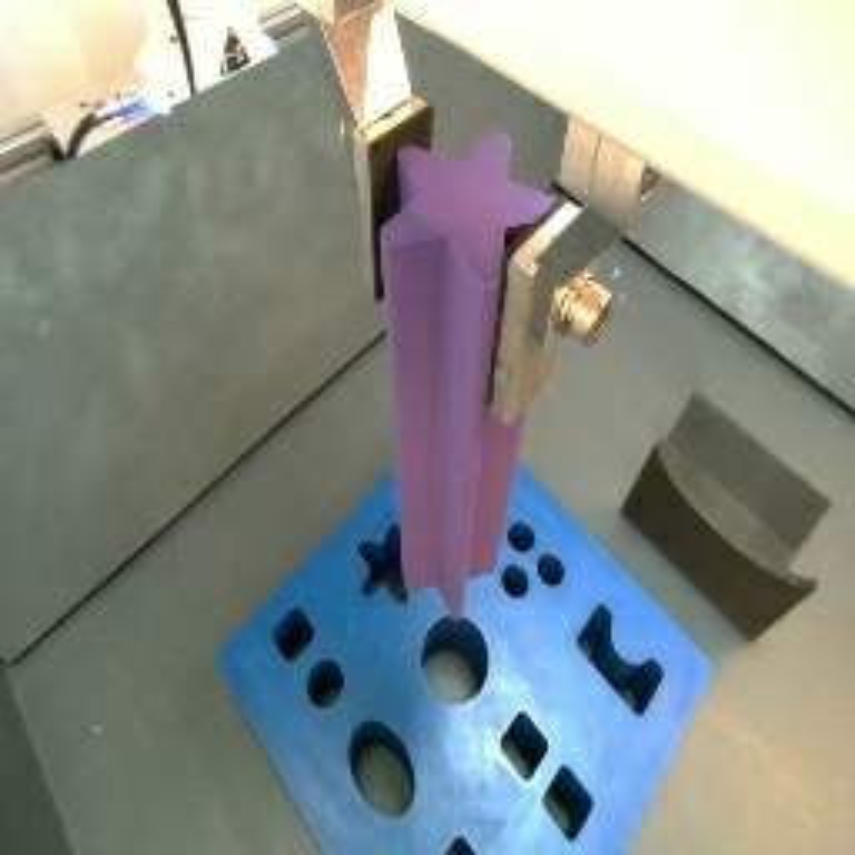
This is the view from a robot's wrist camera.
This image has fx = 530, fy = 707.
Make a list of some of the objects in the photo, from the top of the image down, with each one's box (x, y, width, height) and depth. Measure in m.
dark gray curved block: [621, 394, 207, 244], 0.433 m
blue board with holes: [220, 471, 491, 384], 0.314 m

